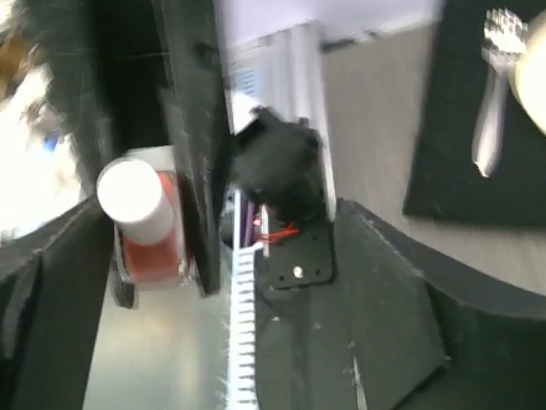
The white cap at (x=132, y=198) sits 3.5 centimeters from the gripper's fingertips.
